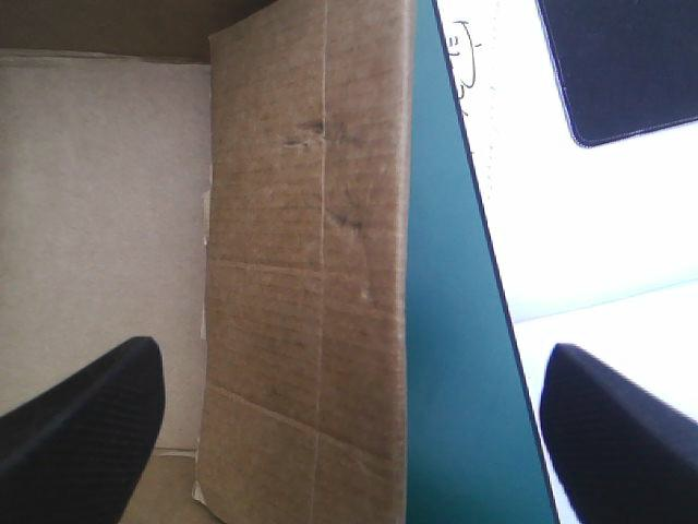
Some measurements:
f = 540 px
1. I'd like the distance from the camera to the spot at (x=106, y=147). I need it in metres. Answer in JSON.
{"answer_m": 0.27}
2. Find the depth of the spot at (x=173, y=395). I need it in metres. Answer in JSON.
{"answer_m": 0.25}
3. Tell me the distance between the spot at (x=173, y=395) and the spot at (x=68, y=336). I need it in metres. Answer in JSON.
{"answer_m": 0.06}
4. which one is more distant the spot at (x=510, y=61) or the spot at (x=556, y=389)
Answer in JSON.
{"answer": "spot at (x=510, y=61)"}
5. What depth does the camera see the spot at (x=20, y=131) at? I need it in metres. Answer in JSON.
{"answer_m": 0.27}
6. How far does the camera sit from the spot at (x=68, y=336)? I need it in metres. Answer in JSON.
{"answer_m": 0.26}
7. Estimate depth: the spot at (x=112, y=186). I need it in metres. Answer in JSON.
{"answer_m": 0.27}
